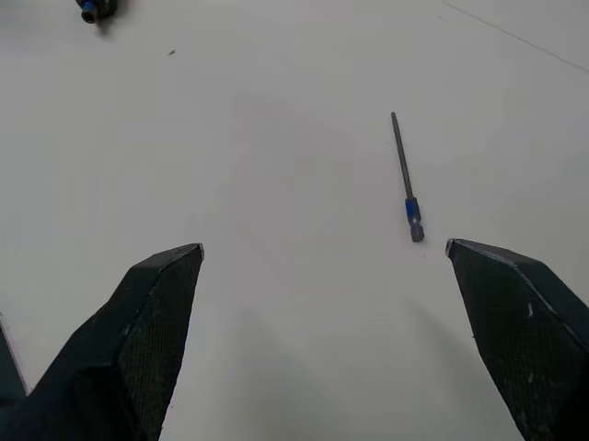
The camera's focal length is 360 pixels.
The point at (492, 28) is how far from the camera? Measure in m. Seen from the camera, the point at (492, 28) lies at a depth of 0.284 m.
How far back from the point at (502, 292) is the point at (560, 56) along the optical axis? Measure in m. Compared with the point at (502, 292), the point at (560, 56) is farther from the lens by 0.188 m.
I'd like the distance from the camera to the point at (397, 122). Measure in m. Relative to the camera, the point at (397, 122) sits at a depth of 0.221 m.
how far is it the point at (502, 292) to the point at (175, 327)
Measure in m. The point at (502, 292) and the point at (175, 327) are 0.070 m apart.
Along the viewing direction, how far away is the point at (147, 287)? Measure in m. Looking through the camera, the point at (147, 287) is about 0.069 m away.
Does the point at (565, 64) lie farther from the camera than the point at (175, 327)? yep
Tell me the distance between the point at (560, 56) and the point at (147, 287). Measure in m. The real-world distance between the point at (560, 56) and the point at (147, 287) is approximately 0.325 m.
